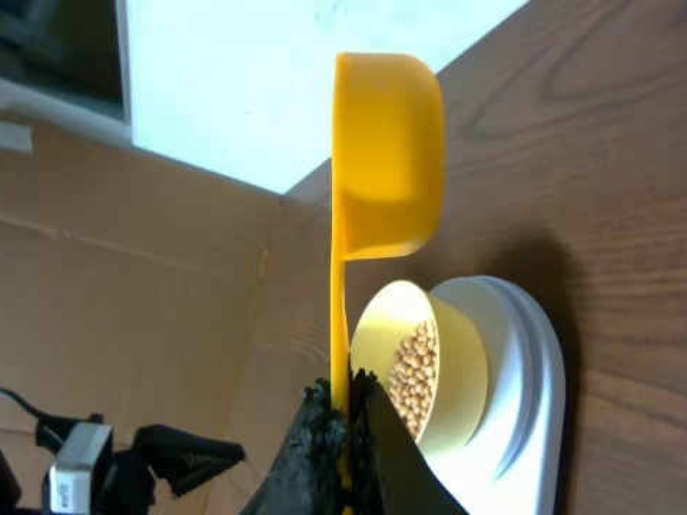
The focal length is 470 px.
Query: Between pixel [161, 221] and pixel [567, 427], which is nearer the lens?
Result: pixel [567, 427]
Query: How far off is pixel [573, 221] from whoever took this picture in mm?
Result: 305
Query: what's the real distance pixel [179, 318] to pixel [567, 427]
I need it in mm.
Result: 878
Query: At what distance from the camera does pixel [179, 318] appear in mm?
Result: 1000
